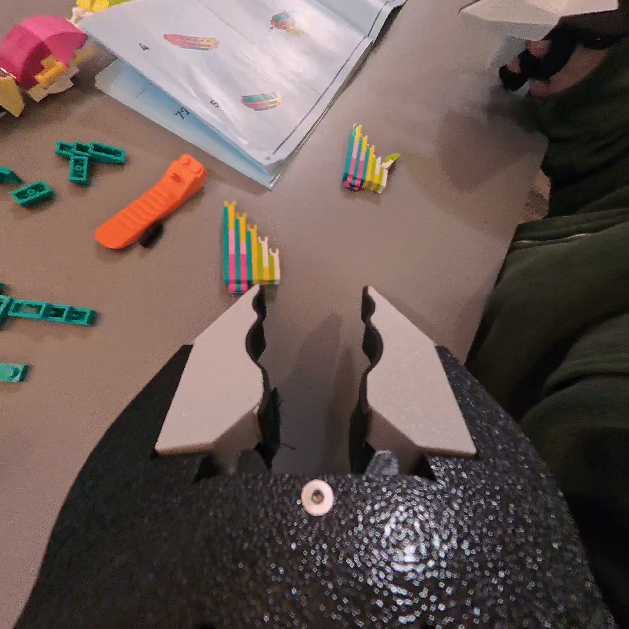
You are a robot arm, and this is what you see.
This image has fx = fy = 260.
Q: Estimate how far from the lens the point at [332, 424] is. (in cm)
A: Its depth is about 15.0 cm.
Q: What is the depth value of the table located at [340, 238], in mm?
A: About 185 mm from the camera.
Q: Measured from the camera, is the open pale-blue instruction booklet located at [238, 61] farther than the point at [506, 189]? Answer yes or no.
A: no
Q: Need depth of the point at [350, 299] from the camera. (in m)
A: The depth is 0.174 m.
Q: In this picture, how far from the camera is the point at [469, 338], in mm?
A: I'd estimate 188 mm.
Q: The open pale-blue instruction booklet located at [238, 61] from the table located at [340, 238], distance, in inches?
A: They're about 5.9 in apart.
